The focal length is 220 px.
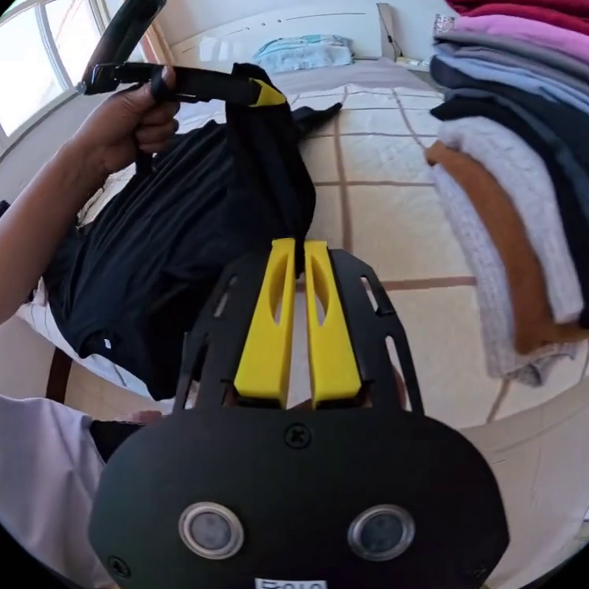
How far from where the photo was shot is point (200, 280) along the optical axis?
301 millimetres

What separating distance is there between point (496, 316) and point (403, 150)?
39.0cm

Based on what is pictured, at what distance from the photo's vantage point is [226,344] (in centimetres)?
7.3

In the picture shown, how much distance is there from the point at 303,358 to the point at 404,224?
0.764 ft

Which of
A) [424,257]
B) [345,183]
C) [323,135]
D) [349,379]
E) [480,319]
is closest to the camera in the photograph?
[349,379]

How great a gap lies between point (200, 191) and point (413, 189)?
41.7 cm

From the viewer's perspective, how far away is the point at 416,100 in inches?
19.95

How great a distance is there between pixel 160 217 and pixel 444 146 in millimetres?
553

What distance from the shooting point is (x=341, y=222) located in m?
0.311

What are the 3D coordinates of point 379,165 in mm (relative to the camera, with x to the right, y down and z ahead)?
(166, -247, 364)

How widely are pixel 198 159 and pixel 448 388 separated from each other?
702 millimetres

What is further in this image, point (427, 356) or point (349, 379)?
point (427, 356)

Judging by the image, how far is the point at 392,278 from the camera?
0.255m

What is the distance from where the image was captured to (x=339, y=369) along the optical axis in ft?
0.221

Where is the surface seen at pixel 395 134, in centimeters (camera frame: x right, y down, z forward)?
(24.4, -38.0, 41.1)

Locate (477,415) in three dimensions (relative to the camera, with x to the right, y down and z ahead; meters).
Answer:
(0.221, 0.156, 0.194)

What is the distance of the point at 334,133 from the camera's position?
452mm

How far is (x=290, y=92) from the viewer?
715mm

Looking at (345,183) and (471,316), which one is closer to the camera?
(471,316)

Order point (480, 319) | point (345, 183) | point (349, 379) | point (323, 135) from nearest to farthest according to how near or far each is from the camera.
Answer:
point (349, 379), point (480, 319), point (345, 183), point (323, 135)

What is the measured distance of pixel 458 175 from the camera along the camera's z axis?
0.739 feet

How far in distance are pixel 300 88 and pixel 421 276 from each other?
41.75 inches

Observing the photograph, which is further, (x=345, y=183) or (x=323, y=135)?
(x=323, y=135)
